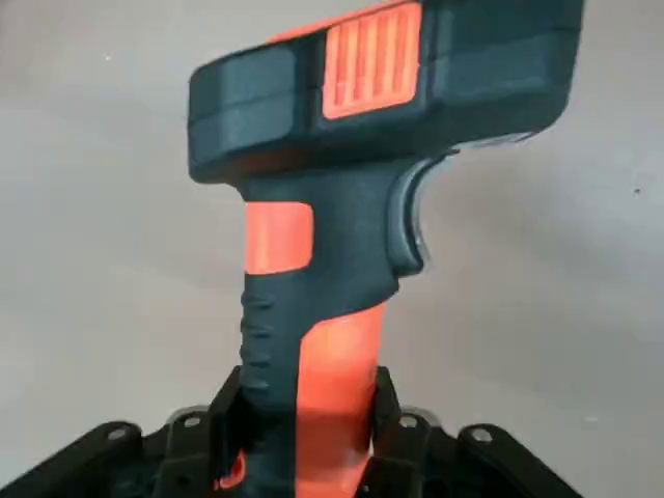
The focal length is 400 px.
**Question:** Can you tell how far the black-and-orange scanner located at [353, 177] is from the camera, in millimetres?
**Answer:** Approximately 109 mm.

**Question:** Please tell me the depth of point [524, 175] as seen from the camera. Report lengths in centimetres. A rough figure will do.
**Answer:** Close to 35 cm.

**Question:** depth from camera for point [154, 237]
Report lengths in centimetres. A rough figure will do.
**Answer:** 44 cm from the camera.

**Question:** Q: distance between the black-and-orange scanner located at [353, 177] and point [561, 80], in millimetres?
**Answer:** Roughly 52 mm in a straight line.

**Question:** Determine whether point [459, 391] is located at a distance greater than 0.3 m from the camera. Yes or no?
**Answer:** yes

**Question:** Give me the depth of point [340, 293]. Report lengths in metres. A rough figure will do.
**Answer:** The depth is 0.12 m.

